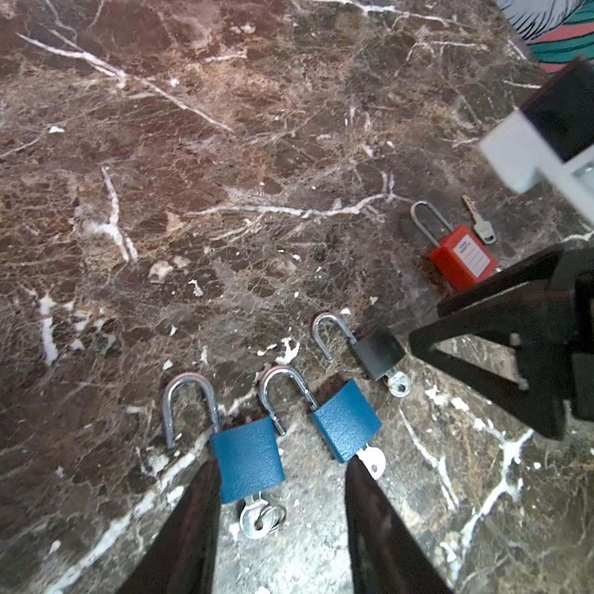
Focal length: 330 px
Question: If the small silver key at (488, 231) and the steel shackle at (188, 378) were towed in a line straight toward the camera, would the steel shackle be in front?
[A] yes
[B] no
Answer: A

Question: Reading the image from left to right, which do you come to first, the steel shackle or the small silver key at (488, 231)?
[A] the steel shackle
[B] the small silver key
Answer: A

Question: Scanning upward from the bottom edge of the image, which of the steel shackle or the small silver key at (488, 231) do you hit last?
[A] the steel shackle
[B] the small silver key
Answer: B

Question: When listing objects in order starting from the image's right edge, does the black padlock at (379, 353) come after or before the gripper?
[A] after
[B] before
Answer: B

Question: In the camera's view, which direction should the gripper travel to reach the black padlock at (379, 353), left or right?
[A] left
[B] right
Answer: B

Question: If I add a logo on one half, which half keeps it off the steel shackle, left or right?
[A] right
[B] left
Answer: A

